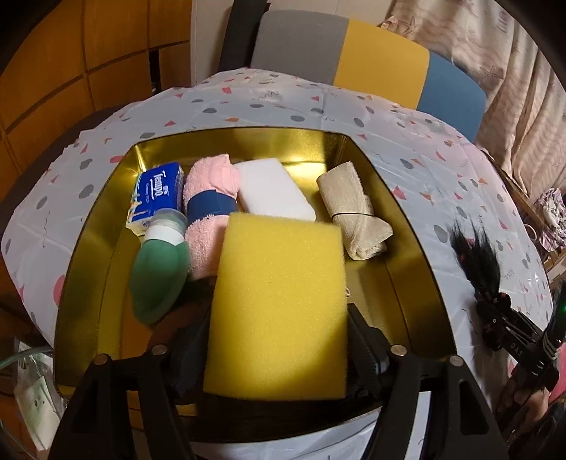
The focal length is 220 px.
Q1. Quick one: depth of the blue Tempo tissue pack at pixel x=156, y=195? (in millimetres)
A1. 179

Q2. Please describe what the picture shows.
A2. The picture shows a shiny gold-toned container on a patterned fabric surface, holding a large yellow block, a green and white item, a pink bundle with a dark band, a small blue and white pack, a white object and a beige roll, with black gripper fingers in the foreground.

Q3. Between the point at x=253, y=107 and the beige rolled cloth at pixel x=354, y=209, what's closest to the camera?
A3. beige rolled cloth at pixel x=354, y=209

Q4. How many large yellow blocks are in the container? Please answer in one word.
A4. One

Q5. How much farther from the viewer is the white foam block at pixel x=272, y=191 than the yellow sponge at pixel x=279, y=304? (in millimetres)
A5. 100

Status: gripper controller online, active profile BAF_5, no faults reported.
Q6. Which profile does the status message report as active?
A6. The active profile is BAF_5.

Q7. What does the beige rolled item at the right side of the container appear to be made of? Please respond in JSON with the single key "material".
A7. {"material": "fabric"}

